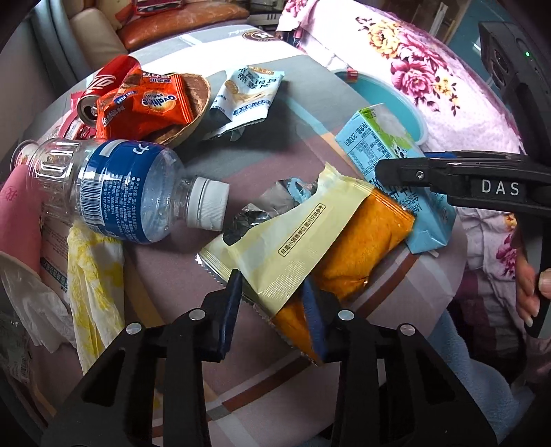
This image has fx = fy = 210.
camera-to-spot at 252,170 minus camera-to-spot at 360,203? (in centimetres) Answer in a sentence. Seen from the camera, the spot at 252,170 lies further off than the spot at 360,203 by about 3.8 cm.
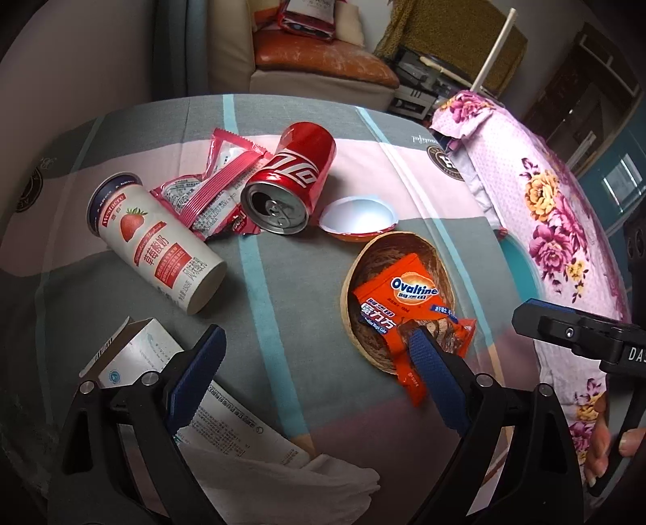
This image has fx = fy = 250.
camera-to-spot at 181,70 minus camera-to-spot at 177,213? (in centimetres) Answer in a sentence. Seen from the camera, the spot at 181,70 lies further off than the spot at 177,213 by about 37.0 cm.
